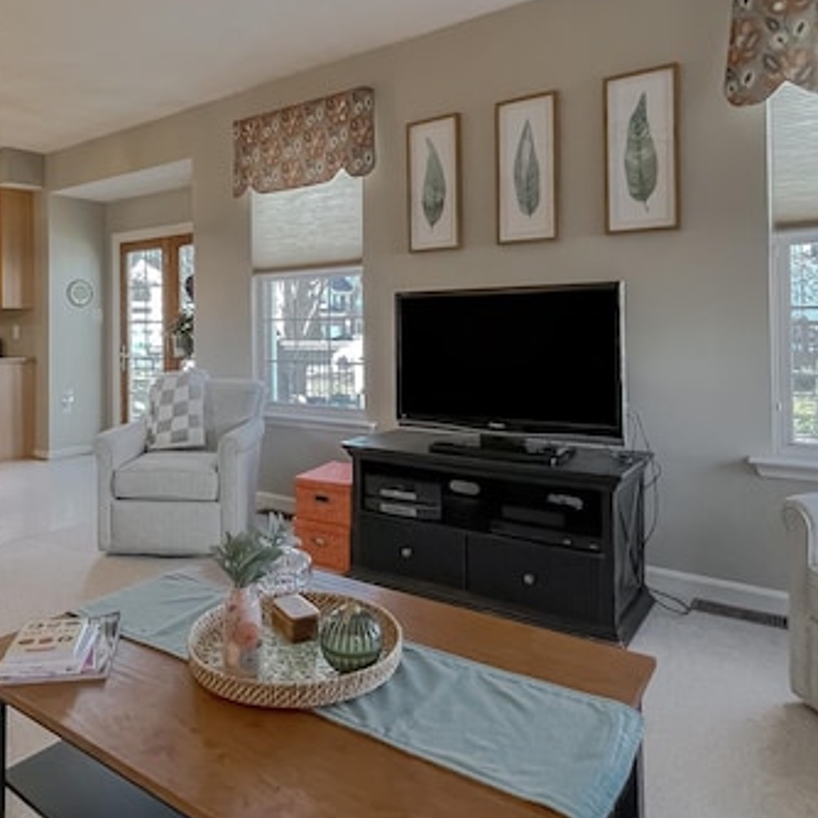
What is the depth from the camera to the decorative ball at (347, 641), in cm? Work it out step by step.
Opposite edges: (350, 600), (350, 673)
True size parallel to the image plane ≈ 15.1 cm
Size in the image = 673 - 600 = 73 px
Focal length ≈ 700 px
Distance = focal length · true size / size in the image = 700 · 15.1 / 73 = 144.8 cm
